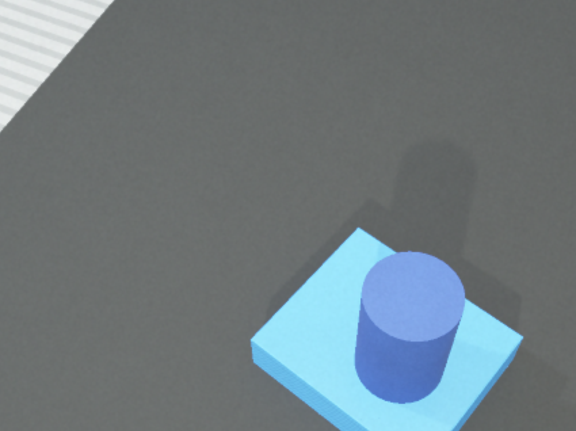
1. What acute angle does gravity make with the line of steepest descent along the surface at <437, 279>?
90°.
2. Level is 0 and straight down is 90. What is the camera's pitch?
55°.
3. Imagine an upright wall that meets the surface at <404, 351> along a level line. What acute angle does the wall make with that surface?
0°.
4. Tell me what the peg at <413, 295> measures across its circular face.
3.0cm.
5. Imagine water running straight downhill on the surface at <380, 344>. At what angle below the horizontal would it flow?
90°.
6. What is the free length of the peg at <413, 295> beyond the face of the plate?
4.5cm.
